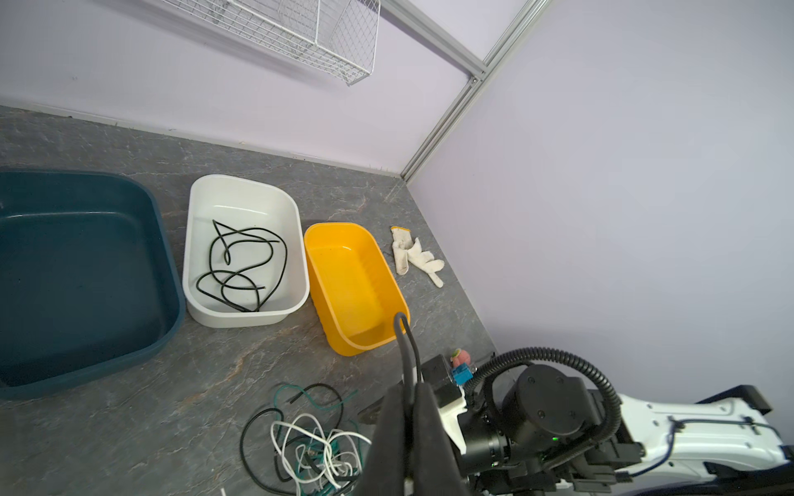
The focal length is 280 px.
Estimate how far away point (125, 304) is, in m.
0.355
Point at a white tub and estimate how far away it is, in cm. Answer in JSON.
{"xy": [244, 203], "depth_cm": 52.2}
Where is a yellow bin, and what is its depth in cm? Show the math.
Pixel: (357, 295)
Edge pixels: (328, 223), (376, 347)
Size in pixels = sqrt((376 - 328)^2 + (347 - 223)^2) = 133 px
Real size: about 24.9 cm
Depth = focal length * real size / size in pixels = 280 * 24.9 / 133 = 52.4 cm
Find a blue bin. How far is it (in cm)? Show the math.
Pixel: (92, 298)
Edge pixels: (92, 172), (92, 379)
Size in pixels = 379 - 172 = 207 px
Real size: about 24.7 cm
Depth = focal length * real size / size in pixels = 280 * 24.7 / 207 = 33.4 cm
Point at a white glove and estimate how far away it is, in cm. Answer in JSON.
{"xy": [401, 234], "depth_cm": 77.6}
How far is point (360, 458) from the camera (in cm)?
41.9
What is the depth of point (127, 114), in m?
0.510
